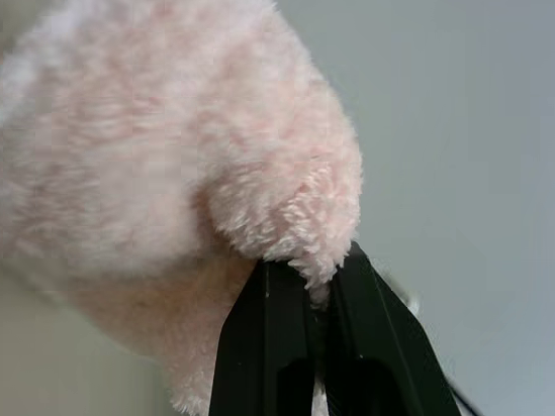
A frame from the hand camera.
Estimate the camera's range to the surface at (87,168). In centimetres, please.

6.2 centimetres.

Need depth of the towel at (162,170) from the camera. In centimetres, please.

6.9 centimetres.

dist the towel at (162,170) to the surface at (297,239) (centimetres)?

2.6 centimetres.

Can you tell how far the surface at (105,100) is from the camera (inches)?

2.4 inches.

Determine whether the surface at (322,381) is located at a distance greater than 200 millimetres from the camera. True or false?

False.

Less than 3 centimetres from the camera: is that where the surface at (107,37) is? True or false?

False.

